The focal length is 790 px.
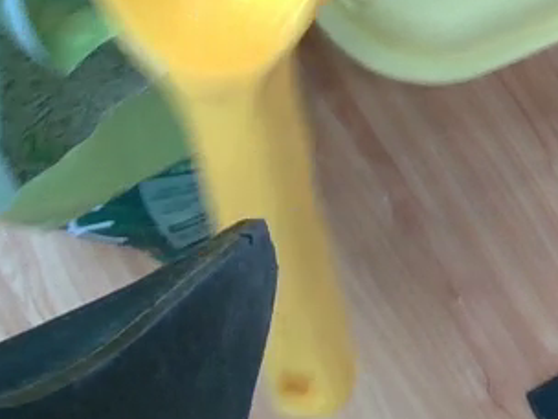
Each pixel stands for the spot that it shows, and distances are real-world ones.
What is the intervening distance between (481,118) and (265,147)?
0.937 feet

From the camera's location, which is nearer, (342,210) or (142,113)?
(142,113)

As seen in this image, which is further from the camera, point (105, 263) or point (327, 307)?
point (105, 263)

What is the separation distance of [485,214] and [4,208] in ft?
0.958

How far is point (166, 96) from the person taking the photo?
0.754ft

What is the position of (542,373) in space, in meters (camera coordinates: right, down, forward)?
(0.145, 0.092, 0.425)

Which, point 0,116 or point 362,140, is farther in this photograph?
point 362,140

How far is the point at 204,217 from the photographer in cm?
39.6

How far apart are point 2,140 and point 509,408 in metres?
0.306

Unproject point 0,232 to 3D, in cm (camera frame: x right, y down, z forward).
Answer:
(-13.9, 1.1, 45.5)

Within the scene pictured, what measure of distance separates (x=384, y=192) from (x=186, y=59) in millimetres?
277

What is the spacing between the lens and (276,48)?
173mm

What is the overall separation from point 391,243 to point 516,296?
77 millimetres

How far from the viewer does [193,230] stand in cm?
40.3

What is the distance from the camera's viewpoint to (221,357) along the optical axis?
130 mm

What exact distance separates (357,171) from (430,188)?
0.140 ft

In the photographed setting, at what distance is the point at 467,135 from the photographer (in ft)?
1.464

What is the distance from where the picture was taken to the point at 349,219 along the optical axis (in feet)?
1.455

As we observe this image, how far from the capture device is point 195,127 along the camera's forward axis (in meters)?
0.193

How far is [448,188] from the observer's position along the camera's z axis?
442 millimetres

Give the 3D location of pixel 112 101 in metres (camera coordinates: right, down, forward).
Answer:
(-0.042, -0.029, 0.223)
